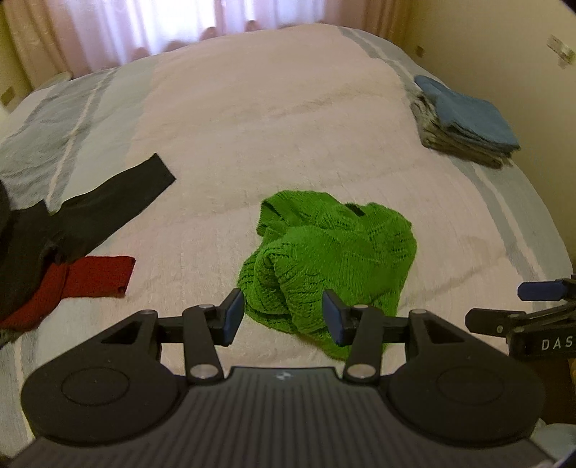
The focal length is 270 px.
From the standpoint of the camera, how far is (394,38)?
1.493 m

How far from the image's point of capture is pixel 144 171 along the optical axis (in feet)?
1.917

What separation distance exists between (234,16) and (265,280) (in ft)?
4.964

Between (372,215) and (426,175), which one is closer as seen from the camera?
(372,215)

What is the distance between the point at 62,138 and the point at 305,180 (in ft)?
2.683

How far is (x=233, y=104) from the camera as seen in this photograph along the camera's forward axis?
71.8cm

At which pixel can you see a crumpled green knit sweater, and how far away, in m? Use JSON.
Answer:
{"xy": [334, 252], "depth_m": 0.362}

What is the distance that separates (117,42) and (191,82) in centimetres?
82.7

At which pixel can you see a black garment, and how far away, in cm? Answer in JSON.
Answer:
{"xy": [90, 215], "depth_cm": 51.2}

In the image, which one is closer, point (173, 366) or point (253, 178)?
point (173, 366)

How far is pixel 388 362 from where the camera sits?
0.369 meters

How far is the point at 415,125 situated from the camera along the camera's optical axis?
68.0 cm

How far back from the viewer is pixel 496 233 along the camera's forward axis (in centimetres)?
50.3

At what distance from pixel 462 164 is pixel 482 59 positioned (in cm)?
116.2

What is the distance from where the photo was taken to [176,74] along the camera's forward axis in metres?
0.833

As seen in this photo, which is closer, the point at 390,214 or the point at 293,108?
the point at 390,214

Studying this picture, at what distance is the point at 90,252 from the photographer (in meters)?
0.475

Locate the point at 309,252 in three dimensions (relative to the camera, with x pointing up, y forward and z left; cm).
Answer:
(-2.6, 34.9, -3.2)

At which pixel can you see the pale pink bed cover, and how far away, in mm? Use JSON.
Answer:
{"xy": [270, 126], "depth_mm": 670}

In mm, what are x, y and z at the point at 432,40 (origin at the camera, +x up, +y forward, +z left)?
(1281, 1272, -994)
